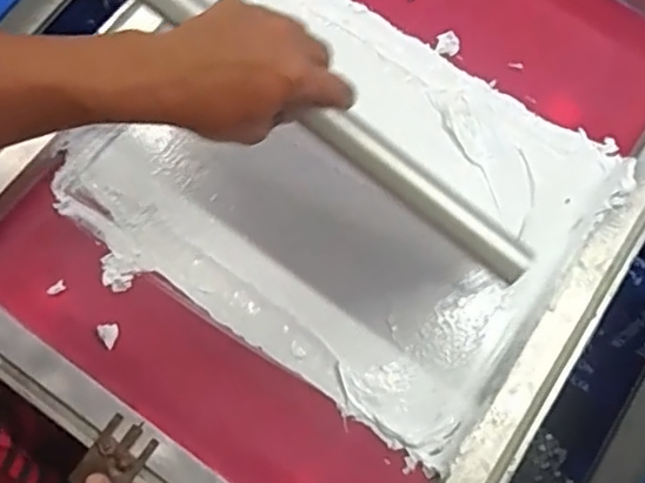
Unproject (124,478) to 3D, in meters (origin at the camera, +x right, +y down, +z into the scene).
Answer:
(-0.140, 0.167, 0.494)

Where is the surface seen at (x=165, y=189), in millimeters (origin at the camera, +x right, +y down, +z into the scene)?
(-133, -44, 586)

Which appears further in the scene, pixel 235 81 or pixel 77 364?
pixel 77 364

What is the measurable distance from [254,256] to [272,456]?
0.158 m

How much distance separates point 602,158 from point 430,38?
0.190 metres

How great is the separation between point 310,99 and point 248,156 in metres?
0.187

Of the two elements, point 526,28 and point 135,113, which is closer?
point 135,113

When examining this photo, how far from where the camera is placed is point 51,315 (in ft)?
1.807

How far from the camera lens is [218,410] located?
54.4 centimetres

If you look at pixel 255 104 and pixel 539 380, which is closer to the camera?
pixel 255 104

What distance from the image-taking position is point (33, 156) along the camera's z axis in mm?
563

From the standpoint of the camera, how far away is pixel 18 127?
384 millimetres

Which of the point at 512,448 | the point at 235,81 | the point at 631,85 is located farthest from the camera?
the point at 631,85

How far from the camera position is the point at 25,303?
1.813ft

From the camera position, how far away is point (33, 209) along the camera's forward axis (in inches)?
22.62

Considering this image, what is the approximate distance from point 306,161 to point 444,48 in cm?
17.3

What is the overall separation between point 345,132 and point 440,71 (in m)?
0.228

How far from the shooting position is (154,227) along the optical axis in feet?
1.892

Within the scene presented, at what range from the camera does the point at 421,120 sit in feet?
1.957

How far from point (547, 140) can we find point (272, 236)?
26.1cm

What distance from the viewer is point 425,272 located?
1.904ft

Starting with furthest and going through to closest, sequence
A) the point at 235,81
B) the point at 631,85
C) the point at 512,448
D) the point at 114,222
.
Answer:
the point at 631,85 > the point at 114,222 > the point at 512,448 > the point at 235,81

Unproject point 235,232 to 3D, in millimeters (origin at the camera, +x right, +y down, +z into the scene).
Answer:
(-73, -9, 583)
